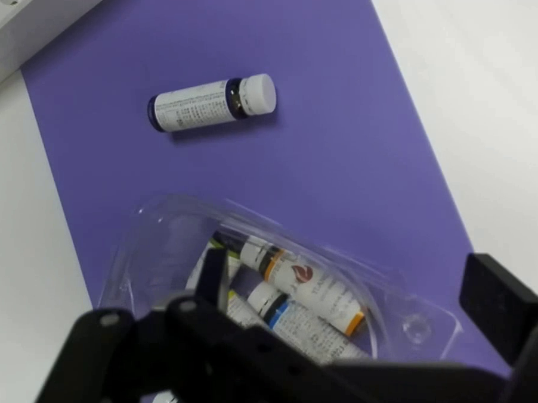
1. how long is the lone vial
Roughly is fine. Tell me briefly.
The longest measurement of the lone vial is around 80 mm.
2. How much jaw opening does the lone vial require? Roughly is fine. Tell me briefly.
In reality, the lone vial is 24 mm wide.
